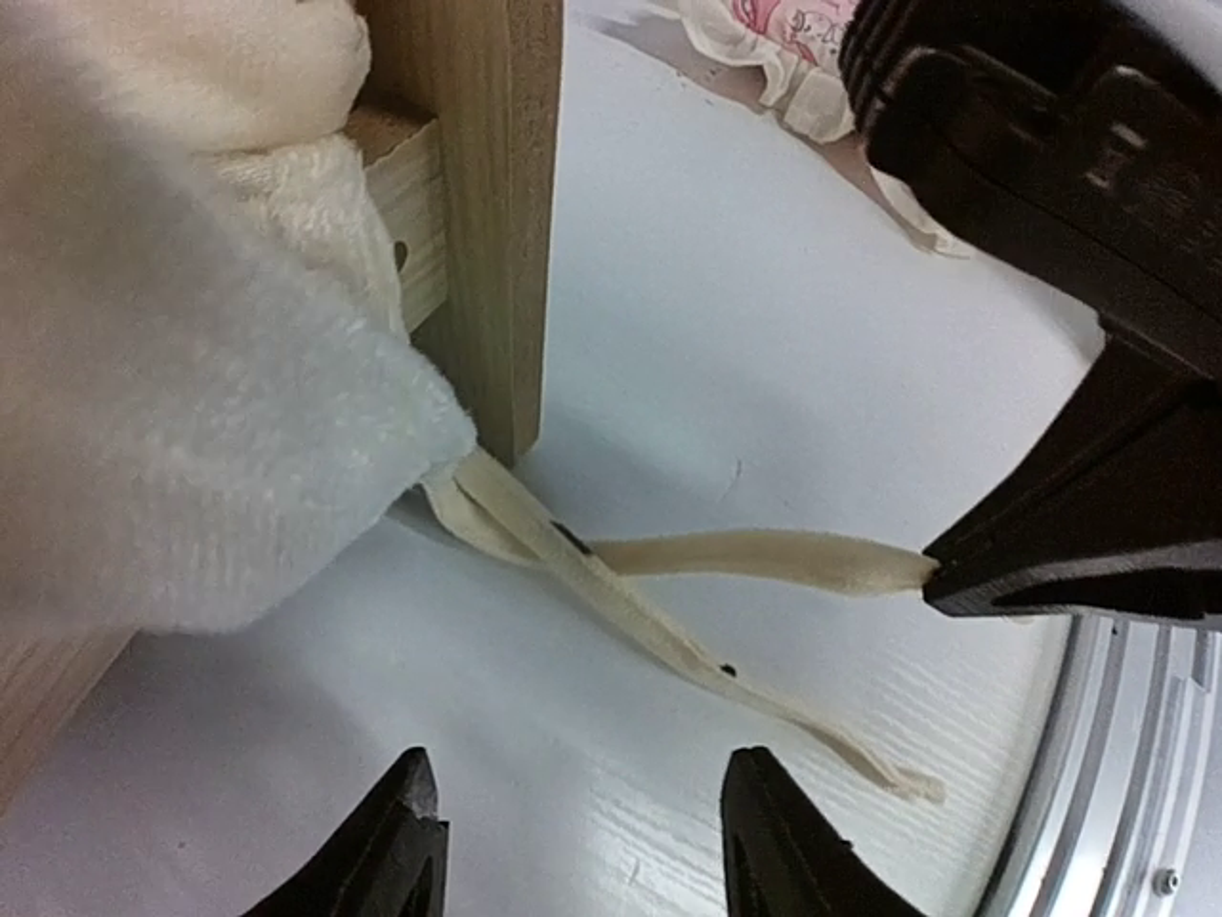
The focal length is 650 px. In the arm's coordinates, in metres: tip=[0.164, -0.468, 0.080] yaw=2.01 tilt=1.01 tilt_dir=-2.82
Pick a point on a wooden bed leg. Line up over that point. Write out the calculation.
Wooden bed leg: at (478, 62)
Going straight down, the gripper lands at: (543, 795)
Offset right in the picture ≈ -0.028 m
Offset up in the picture ≈ 0.088 m
Picture right, in the arm's axes = (cos(yaw), sin(yaw)) = (cos(2.01), sin(2.01)) = (-0.425, 0.905)
Picture up, in the arm's axes = (-sin(yaw), cos(yaw)) = (-0.905, -0.425)
Move = offset right × picture right + offset up × picture up = -0.028 × (-0.425, 0.905) + 0.088 × (-0.905, -0.425) = (-0.068, -0.063) m
Target = tip + move = (0.164, -0.468) + (-0.068, -0.063) = (0.096, -0.531) m
Distance to move = √((-0.068)² + (-0.063)²) = 0.093 m
Already lined up (within 0.02 m)? 0.093 ≥ 0.02, so no
